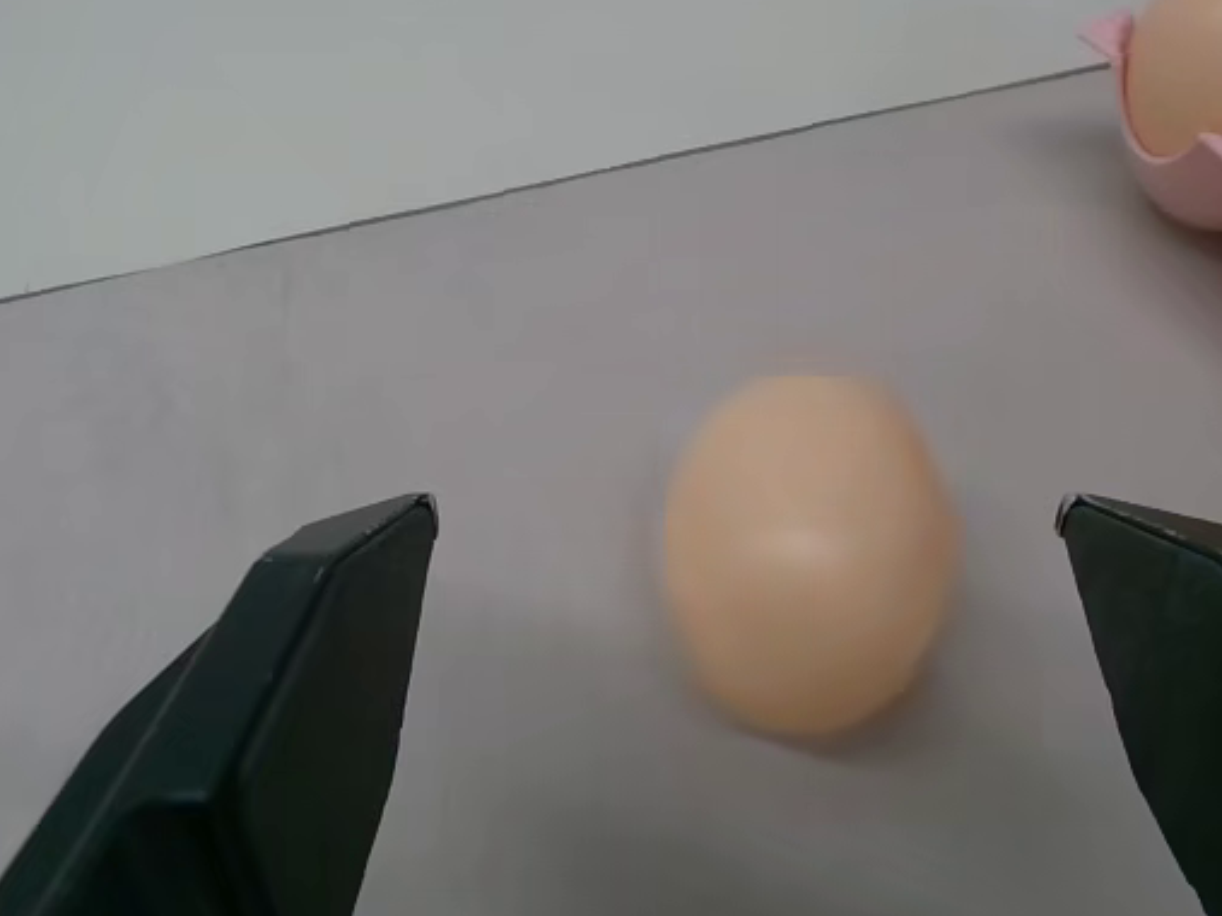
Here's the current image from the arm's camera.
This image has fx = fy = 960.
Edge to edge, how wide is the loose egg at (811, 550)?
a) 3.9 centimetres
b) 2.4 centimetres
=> a
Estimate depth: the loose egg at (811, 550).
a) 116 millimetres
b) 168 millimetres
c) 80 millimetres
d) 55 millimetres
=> a
